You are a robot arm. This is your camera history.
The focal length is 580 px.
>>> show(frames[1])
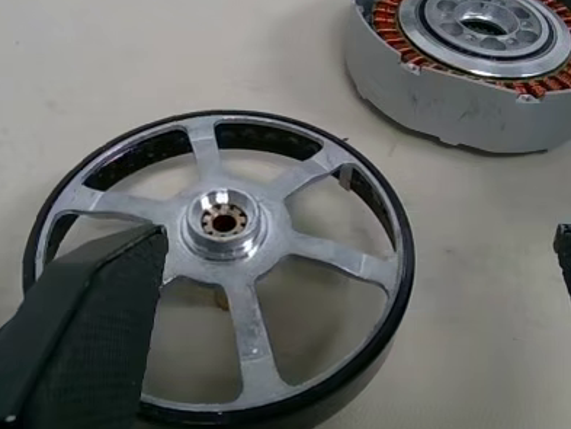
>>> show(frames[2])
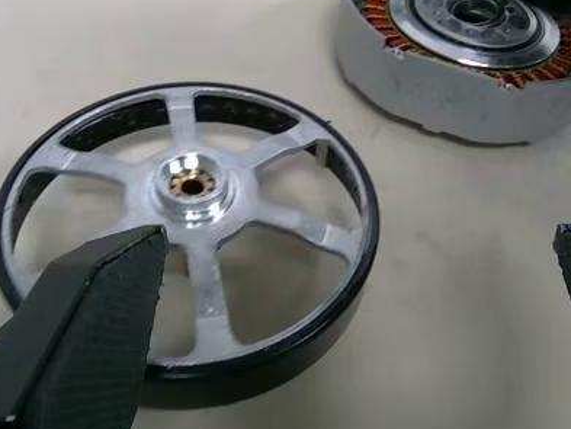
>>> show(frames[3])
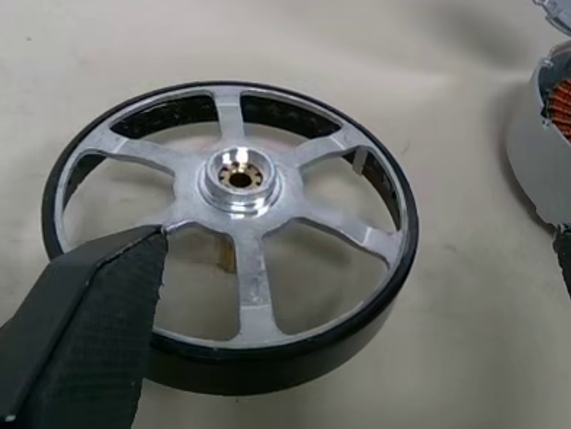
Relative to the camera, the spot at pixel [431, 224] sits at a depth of 15.8 cm.
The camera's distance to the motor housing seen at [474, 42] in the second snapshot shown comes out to 17.2 cm.
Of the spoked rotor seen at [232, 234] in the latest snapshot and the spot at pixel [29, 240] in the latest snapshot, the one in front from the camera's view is the spoked rotor seen at [232, 234] in the latest snapshot.
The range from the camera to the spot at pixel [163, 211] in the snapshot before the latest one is 12.3 cm.
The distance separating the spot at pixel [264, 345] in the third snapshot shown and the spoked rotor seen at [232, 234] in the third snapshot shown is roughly 2.6 cm.
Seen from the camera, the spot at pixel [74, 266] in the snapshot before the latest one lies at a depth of 7.8 cm.
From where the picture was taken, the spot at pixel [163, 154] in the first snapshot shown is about 15.3 cm away.
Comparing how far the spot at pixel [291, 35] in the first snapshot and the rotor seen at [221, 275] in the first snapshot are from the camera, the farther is the spot at pixel [291, 35] in the first snapshot.
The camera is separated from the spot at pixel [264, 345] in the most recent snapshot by 10.7 cm.
